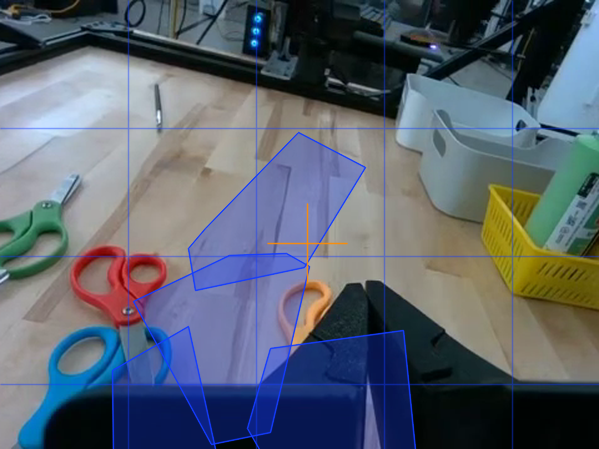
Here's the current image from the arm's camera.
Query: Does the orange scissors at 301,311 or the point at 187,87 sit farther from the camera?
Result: the point at 187,87
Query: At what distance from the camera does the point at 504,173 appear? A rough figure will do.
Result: ~393 millimeters
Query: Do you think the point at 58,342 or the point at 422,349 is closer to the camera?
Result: the point at 422,349
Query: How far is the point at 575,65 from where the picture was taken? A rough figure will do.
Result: ~3204 millimeters
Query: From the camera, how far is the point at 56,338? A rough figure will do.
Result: ~226 millimeters
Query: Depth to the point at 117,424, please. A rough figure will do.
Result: ~37 millimeters
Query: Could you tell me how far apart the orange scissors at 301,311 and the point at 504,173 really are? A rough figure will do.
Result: ~261 millimeters
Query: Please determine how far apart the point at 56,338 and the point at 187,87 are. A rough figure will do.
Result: ~474 millimeters
